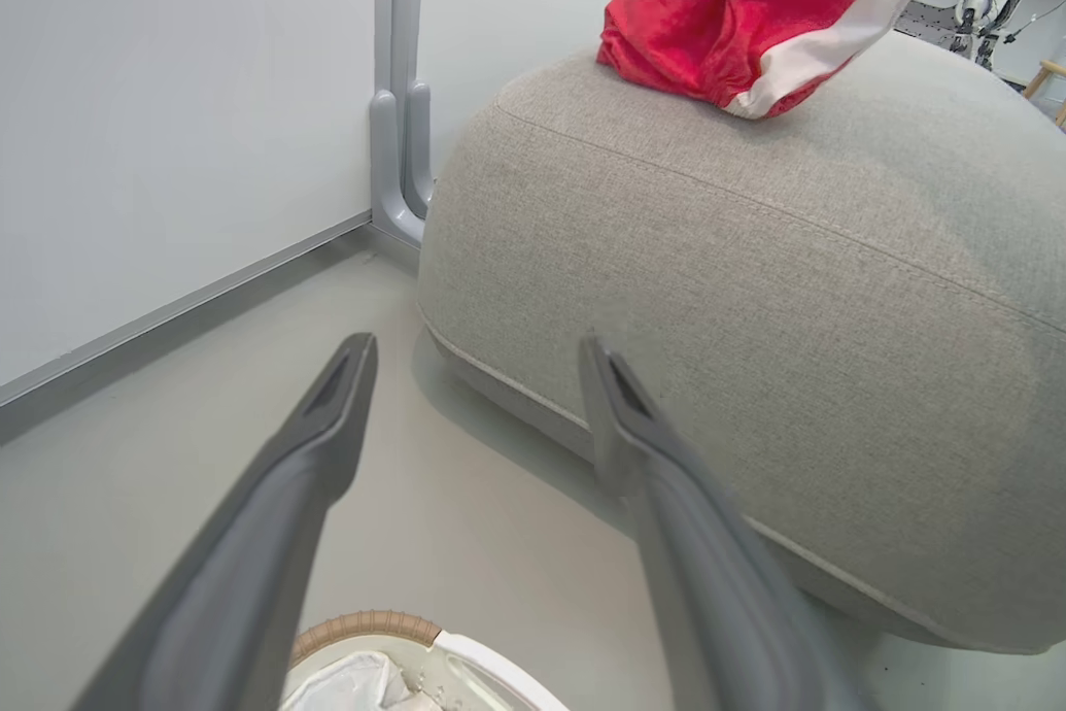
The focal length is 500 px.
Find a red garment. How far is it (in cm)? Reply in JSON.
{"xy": [730, 37], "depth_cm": 31.2}
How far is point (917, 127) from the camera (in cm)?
33.6
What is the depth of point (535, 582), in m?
0.429
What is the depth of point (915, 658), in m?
0.413
